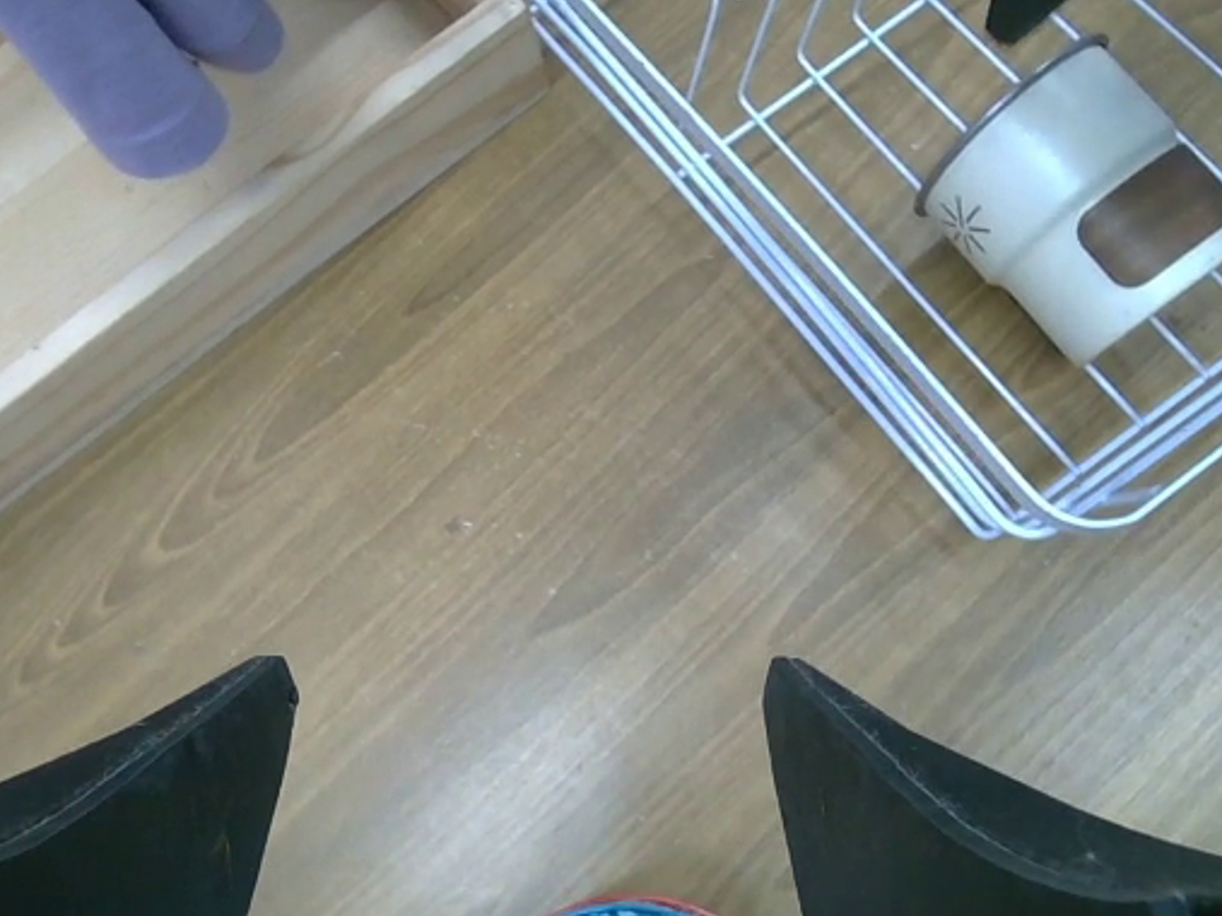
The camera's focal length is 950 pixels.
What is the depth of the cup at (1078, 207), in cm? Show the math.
Real size ≈ 8.3 cm
Edge pixels: (995, 107), (1162, 307)
Size in pixels = √((1162 - 995)² + (307 - 107)²) = 261 px
Depth = focal length × real size / size in pixels = 950 × 8.3 / 261 = 30.2 cm
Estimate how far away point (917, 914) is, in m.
0.088
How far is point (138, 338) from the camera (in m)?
0.404
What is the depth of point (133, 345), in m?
0.405
